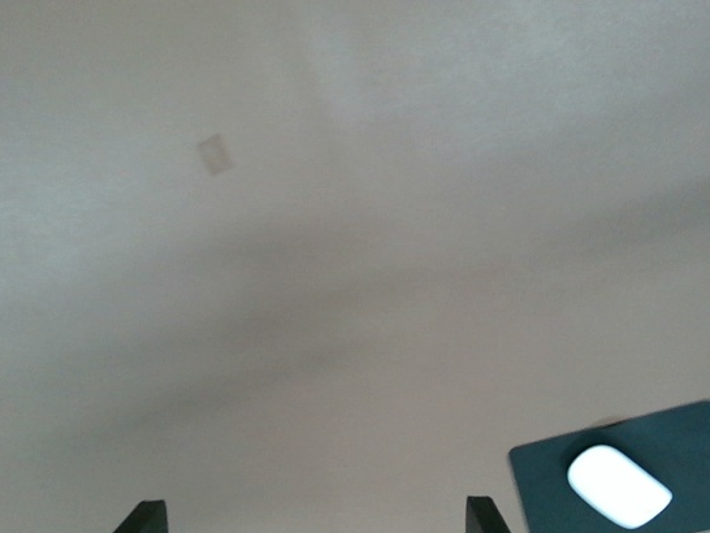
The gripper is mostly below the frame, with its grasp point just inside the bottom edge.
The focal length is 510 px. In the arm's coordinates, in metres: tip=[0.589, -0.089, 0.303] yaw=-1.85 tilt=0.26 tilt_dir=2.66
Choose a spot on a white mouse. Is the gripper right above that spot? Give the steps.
White mouse: pixel (619, 485)
Spot straight below the gripper: (357, 270)
Error right in the image: about 0.258 m
Error up in the image: about -0.215 m
Image right, in the arm's axes = (cos(yaw), sin(yaw)) = (cos(-1.85), sin(-1.85)) = (-0.276, -0.961)
Image up, in the arm's axes = (-sin(yaw), cos(yaw)) = (0.961, -0.276)
Move = error right * image right + error up * image up = 0.258 * (-0.276, -0.961) + (-0.215) * (0.961, -0.276) = (-0.278, -0.189) m
Target = tip + move = (0.589, -0.089) + (-0.278, -0.189) = (0.311, -0.278) m
Length of the move = sqrt((-0.278)^2 + (-0.189)^2) = 0.336 m
Lined up (within 0.02 m)? 0.336 >= 0.02, so no
